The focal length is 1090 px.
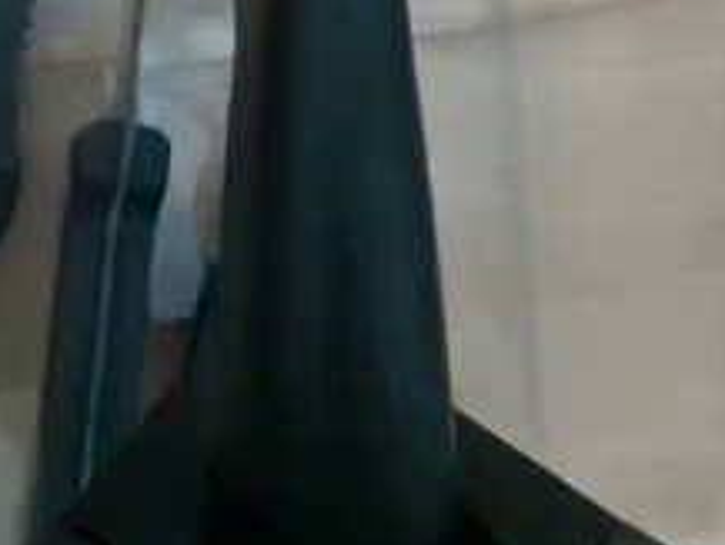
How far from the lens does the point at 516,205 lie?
0.180 meters

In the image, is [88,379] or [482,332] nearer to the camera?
[88,379]

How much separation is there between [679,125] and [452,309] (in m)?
0.050

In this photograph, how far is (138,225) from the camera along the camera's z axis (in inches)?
5.78

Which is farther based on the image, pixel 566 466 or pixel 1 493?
pixel 566 466

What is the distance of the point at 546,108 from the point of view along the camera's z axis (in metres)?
0.180

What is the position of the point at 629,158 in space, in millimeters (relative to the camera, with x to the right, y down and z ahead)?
(43, -19, 186)

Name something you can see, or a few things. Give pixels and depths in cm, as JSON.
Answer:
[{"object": "smooth black-handled knife", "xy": [305, 162], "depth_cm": 7.4}]

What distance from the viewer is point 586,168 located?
0.604 feet

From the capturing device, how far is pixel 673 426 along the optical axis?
0.642ft

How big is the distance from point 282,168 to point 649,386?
133 millimetres

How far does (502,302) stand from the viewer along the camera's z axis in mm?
182

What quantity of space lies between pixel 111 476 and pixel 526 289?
0.362 ft

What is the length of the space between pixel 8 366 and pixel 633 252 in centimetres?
10.4

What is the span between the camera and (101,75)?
148mm

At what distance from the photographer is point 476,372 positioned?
7.15 inches

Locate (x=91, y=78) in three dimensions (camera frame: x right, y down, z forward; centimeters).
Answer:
(-3.8, -2.7, 14.8)
